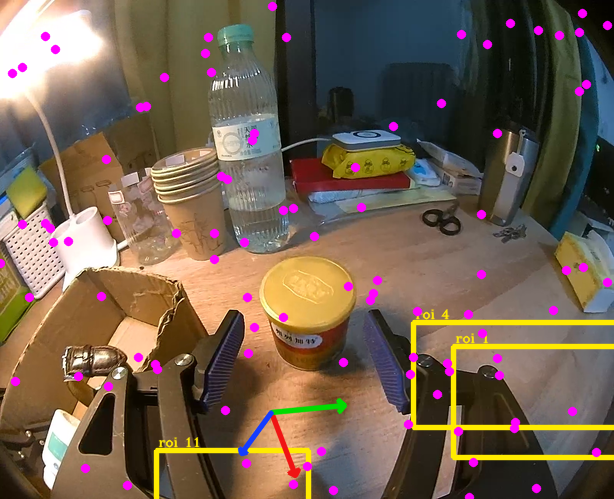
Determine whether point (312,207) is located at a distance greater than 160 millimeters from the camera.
yes
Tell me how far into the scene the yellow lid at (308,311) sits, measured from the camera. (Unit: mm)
123 millimeters
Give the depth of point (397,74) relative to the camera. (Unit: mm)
411 millimeters
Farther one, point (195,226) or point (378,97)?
point (378,97)
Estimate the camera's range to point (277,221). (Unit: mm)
247 millimeters
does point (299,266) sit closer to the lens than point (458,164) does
yes
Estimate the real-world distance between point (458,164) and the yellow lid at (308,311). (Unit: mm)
387 millimeters
